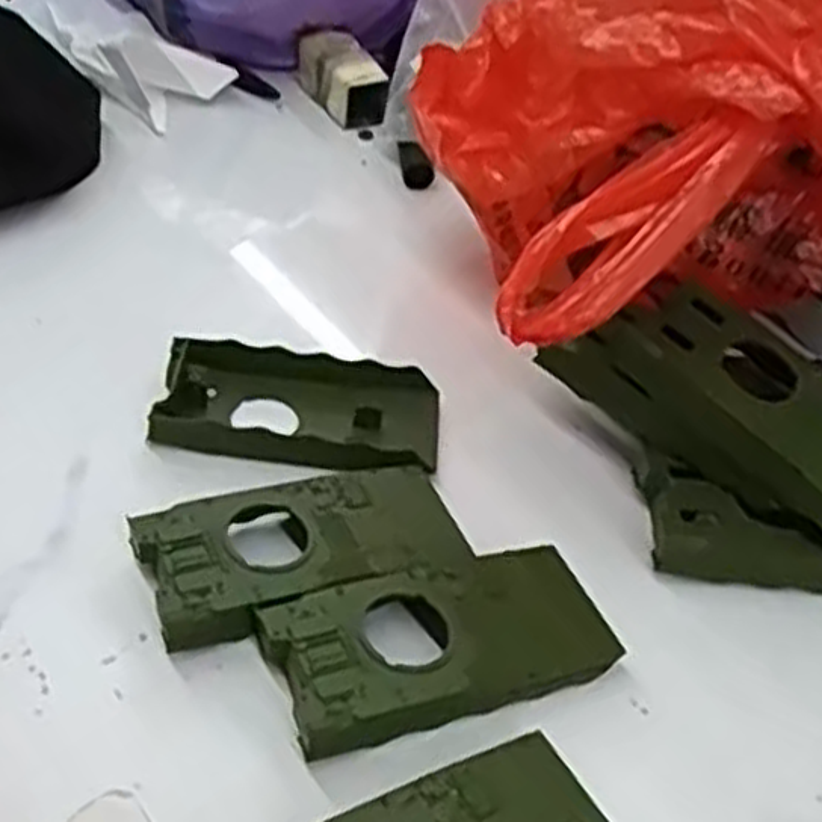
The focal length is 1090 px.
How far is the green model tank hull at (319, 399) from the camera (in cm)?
40.6
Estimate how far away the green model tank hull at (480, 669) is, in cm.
33.3
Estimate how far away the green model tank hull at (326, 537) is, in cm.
35.6
